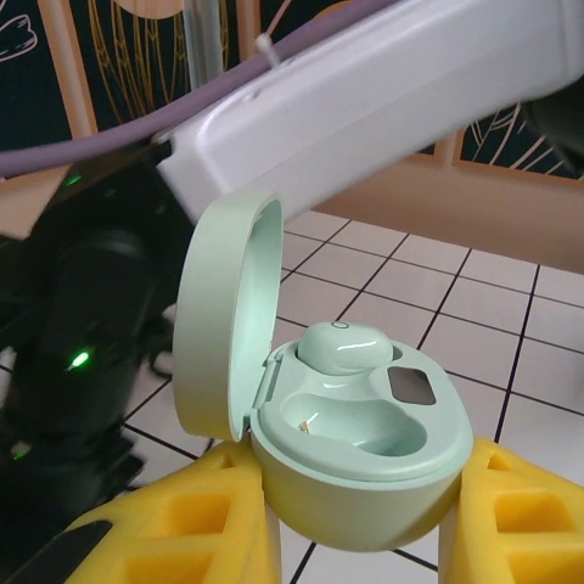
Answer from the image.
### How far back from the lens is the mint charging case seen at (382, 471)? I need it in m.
0.070

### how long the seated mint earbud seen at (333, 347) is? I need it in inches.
0.8

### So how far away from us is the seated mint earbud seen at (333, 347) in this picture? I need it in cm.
10.1

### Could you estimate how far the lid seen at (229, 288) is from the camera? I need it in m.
0.063

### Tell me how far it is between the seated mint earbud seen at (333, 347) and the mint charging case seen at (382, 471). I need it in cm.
3.5

